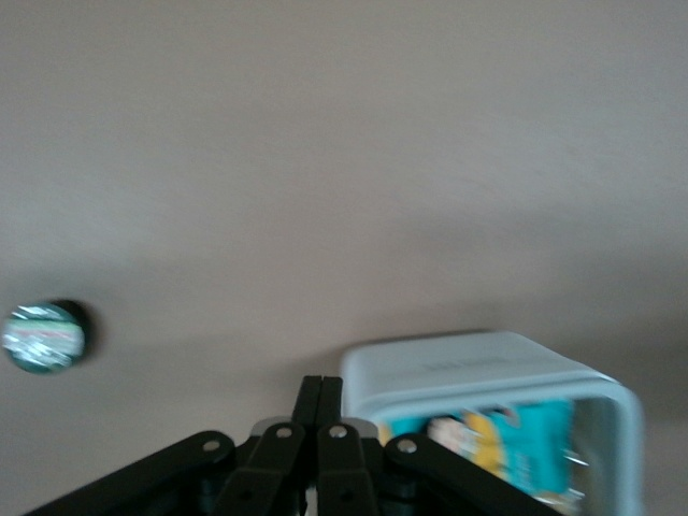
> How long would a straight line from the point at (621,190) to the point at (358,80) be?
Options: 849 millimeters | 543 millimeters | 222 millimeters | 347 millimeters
222 millimeters
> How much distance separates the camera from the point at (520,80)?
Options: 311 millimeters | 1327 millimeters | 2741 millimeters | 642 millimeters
311 millimeters
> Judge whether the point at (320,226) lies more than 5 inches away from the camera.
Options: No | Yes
Yes
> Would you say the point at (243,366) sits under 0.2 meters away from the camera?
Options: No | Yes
No
